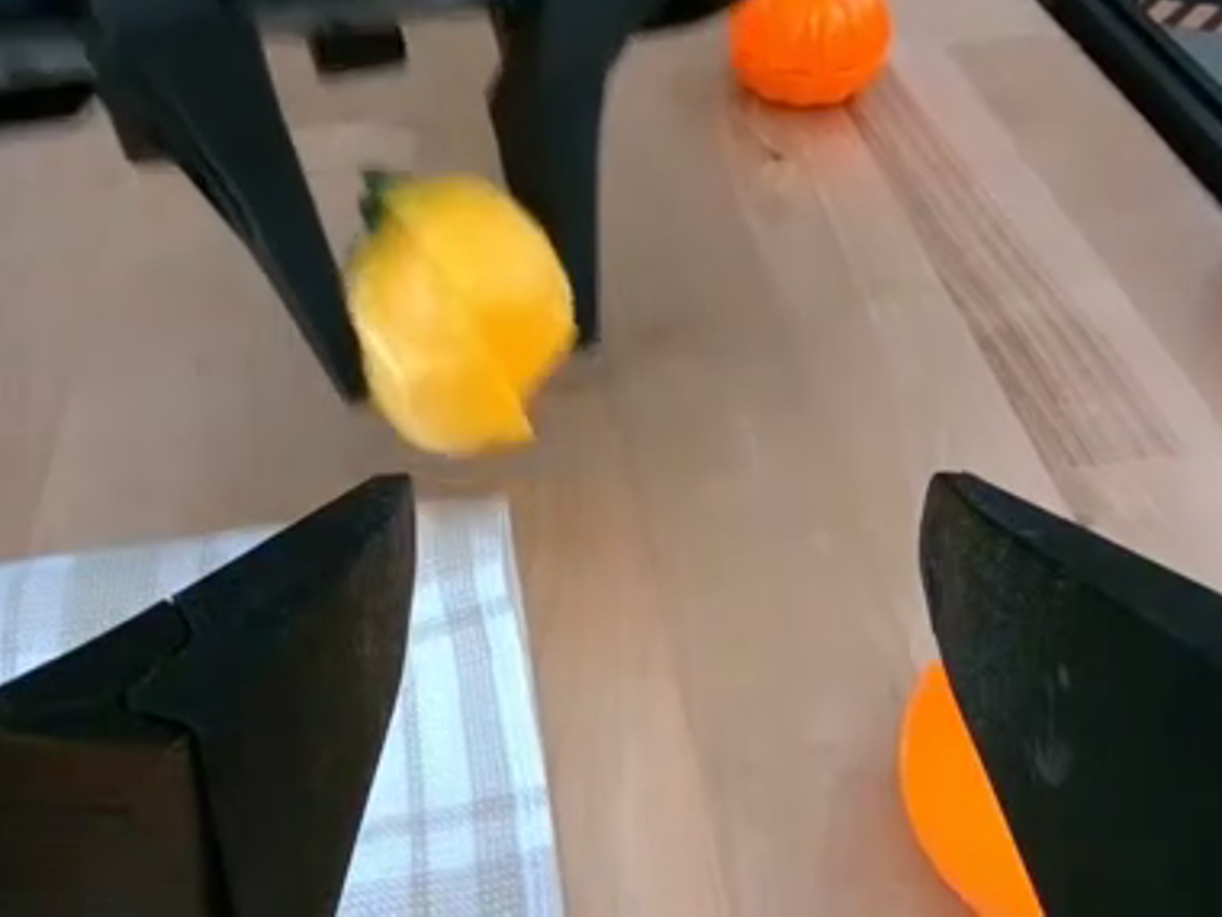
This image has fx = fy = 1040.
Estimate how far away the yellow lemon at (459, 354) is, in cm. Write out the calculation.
Real span ≈ 5.4 cm
Edge pixels: (459, 178), (459, 452)
Span in pixels = 452 - 178 = 274 px
Depth = focal length × real span / span in pixels = 1040 × 5.4 / 274 = 20.5 cm
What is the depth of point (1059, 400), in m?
0.255
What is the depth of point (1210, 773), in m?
0.063
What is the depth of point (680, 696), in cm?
20.5
